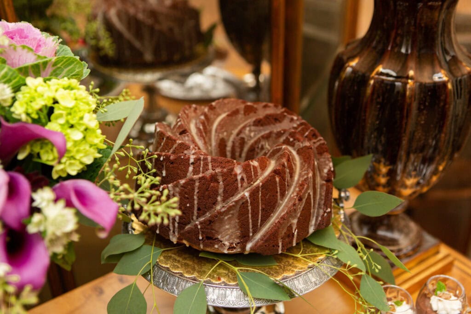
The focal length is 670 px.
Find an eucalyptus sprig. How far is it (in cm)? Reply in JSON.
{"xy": [142, 189], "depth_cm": 81.2}
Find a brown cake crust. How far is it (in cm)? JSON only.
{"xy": [244, 178], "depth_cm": 88.4}
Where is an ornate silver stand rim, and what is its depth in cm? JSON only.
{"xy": [234, 292], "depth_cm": 88.7}
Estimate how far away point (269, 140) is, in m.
1.00
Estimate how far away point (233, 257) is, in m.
0.93
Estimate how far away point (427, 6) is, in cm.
98.6
